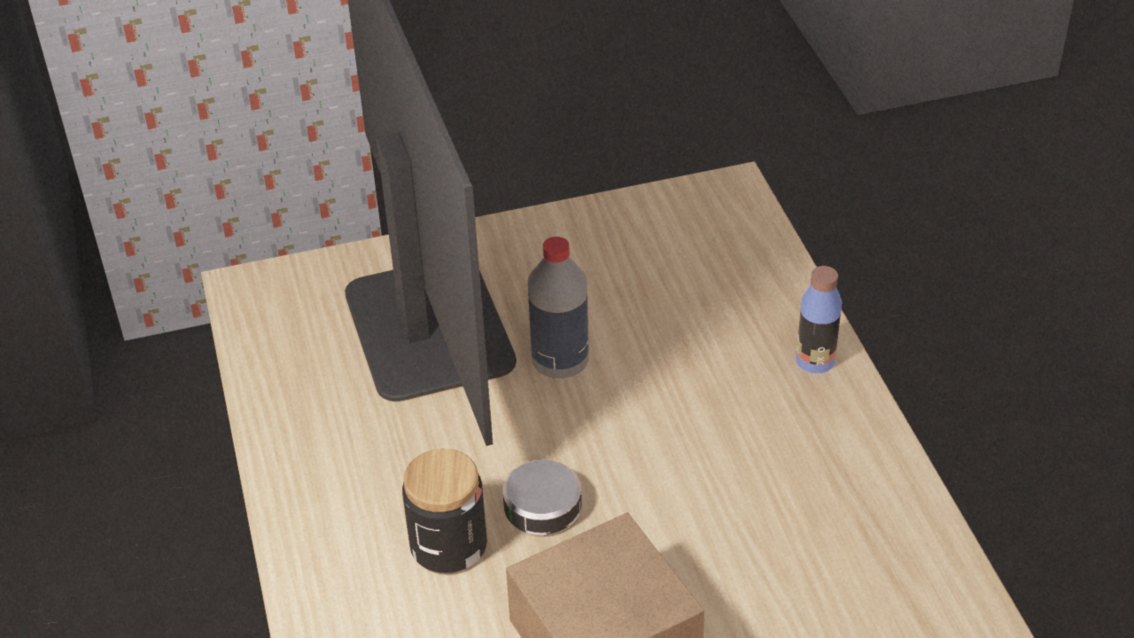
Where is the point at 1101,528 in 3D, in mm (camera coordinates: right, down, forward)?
(820, 321, 2625)

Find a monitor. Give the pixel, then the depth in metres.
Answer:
[421, 237], 1.934 metres

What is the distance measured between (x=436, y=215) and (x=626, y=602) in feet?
1.47

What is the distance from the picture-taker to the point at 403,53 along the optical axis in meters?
1.75

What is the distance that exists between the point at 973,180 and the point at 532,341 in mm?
1503

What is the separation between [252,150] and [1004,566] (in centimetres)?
135.1

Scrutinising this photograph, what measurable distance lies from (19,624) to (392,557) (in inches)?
38.24

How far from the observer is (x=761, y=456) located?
192.0 cm

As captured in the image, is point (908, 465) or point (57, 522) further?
point (57, 522)

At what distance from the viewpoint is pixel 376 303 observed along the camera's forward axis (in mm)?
2104

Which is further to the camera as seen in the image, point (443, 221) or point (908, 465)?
point (908, 465)

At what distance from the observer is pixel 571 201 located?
2.25m

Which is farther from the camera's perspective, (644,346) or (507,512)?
(644,346)

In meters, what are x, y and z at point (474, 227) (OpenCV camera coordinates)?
(-0.087, -0.086, 1.613)

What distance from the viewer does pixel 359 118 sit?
279.6 centimetres

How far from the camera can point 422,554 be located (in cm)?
179.6

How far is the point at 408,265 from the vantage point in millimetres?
1969

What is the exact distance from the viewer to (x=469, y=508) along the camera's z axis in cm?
175.2
